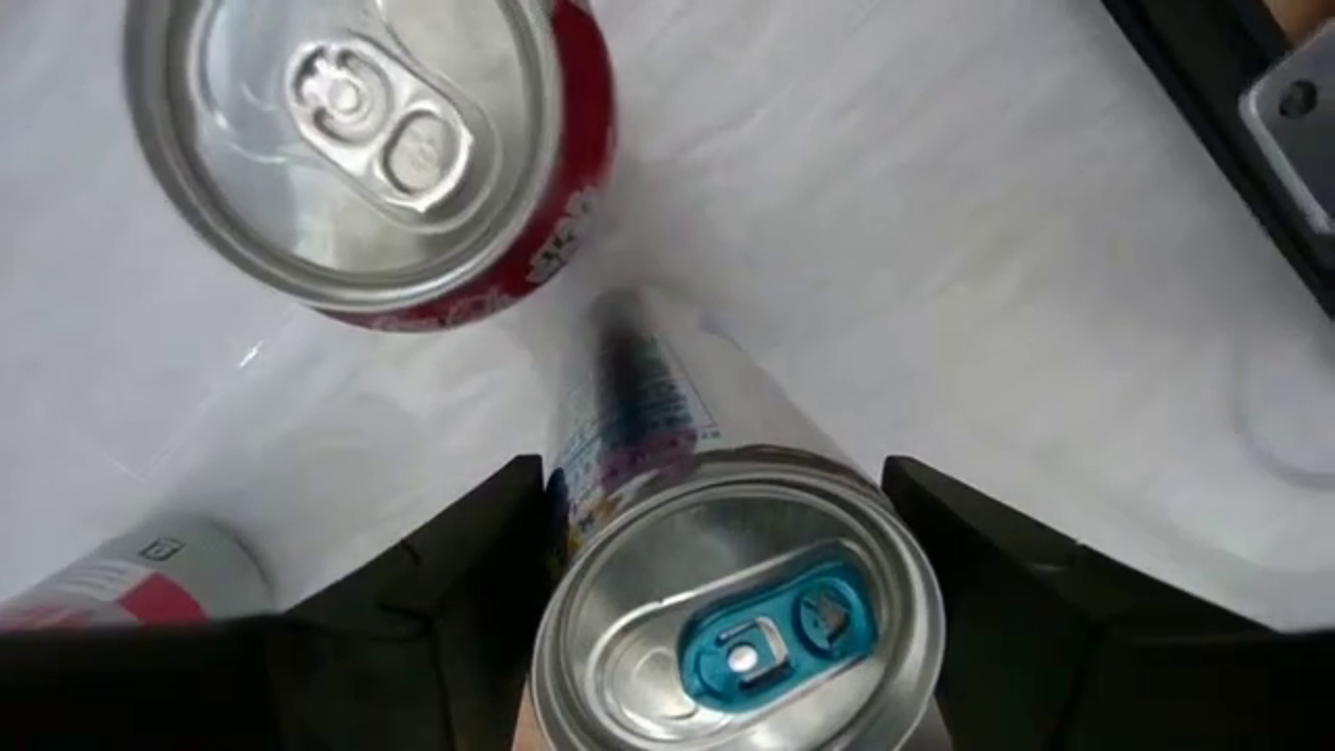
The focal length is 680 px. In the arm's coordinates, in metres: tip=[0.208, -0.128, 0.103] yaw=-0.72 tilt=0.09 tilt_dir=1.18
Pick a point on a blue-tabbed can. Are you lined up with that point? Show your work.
Blue-tabbed can: at (735, 612)
Where the gripper would land: (730, 492)
Gap right in the picture: about -0.002 m
Gap up in the picture: about -0.001 m
Picture right, in the arm's axes = (cos(yaw), sin(yaw)) = (cos(-0.72), sin(-0.72)) = (0.752, -0.659)
Picture up, in the arm's axes = (-sin(yaw), cos(yaw)) = (0.659, 0.752)
Move = gap right * picture right + gap up * picture up = -0.002 * (0.752, -0.659) + (-0.001) * (0.659, 0.752) = (-0.002, 0.001) m
Goal = tip + move = (0.208, -0.128) + (-0.002, 0.001) = (0.206, -0.127) m
Distance to move = sqrt((-0.002)^2 + 0.001^2) = 0.002 m
Lined up (within 0.02 m)? 0.002 < 0.02, so yes
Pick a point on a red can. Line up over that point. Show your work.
Red can: at (374, 144)
Where the gripper would land: (730, 492)
Gap right in the picture: about -0.046 m
Gap up in the picture: about 0.053 m
Picture right, in the arm's axes = (cos(yaw), sin(yaw)) = (cos(-0.72), sin(-0.72)) = (0.752, -0.659)
Picture up, in the arm's axes = (-sin(yaw), cos(yaw)) = (0.659, 0.752)
Move = gap right * picture right + gap up * picture up = -0.046 * (0.752, -0.659) + 0.053 * (0.659, 0.752) = (0.000, 0.070) m
Goal = tip + move = (0.208, -0.128) + (0.000, 0.070) = (0.208, -0.058) m
Distance to move = sqrt(0.000^2 + 0.070^2) = 0.070 m
Lined up already (within 0.02 m)? 0.070 >= 0.02, so no
